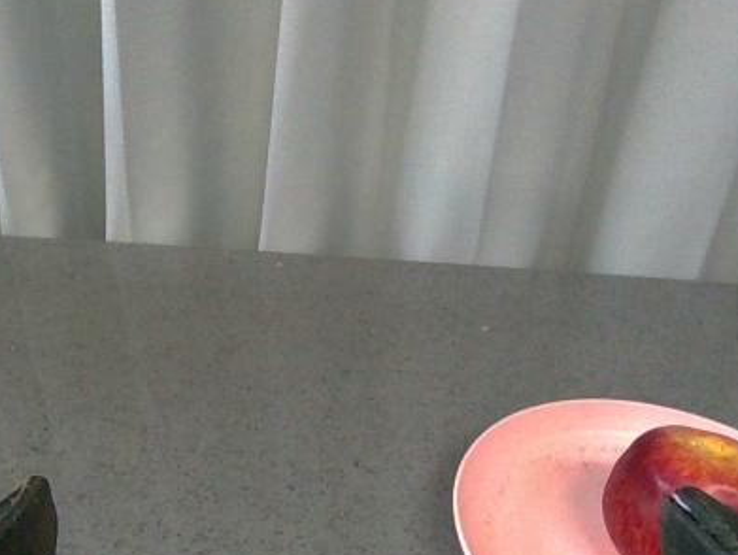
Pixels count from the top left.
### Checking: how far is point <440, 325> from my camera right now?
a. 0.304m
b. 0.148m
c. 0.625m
c.

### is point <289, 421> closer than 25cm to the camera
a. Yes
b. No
b.

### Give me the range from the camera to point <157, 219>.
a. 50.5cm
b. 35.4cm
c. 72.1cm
c.

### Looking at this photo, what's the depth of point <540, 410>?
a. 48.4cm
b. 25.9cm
a.

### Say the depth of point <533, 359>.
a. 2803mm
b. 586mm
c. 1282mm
b.

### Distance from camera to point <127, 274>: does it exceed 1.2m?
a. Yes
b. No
b.

